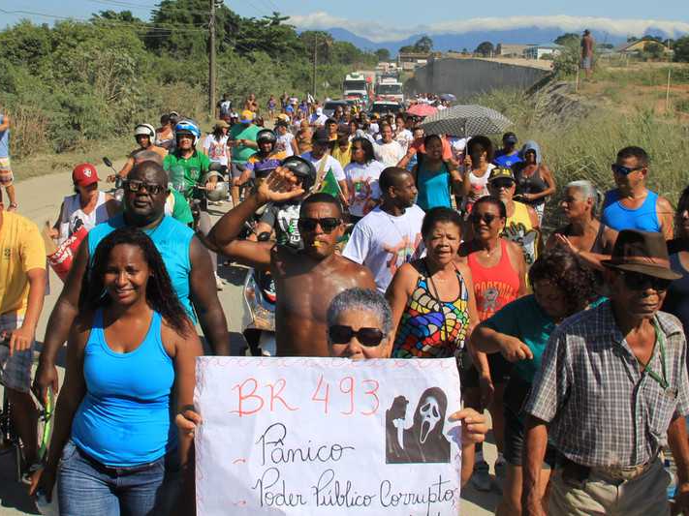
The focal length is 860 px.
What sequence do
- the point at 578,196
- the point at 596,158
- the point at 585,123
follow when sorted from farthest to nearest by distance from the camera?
the point at 585,123, the point at 596,158, the point at 578,196

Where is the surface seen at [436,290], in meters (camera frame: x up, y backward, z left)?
(-0.19, -4.83, -0.52)

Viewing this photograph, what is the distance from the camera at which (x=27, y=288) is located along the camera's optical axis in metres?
5.20

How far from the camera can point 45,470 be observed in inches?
141

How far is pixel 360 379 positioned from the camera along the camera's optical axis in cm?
311

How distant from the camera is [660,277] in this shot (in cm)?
318

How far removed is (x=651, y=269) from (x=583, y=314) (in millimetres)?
314

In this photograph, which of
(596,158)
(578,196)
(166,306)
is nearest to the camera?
(166,306)

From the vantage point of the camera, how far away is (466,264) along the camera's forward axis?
17.0 feet

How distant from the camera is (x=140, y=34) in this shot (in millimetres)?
67964

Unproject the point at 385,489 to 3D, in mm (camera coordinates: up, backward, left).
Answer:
(-824, -3045, -145)

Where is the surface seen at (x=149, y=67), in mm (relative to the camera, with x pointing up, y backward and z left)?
(10464, -46728, 10677)

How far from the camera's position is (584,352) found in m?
3.28

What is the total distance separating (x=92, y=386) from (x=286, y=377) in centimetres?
85

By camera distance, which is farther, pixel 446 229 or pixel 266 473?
pixel 446 229

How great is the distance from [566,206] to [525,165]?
4.94 meters

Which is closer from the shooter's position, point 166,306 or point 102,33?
point 166,306

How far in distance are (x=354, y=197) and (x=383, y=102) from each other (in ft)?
94.4

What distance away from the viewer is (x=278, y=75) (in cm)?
7255

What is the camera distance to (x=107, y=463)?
11.1 ft

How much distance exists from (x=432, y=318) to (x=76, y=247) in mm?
2615

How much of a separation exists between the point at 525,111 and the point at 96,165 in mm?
14729

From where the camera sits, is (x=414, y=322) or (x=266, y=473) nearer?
(x=266, y=473)
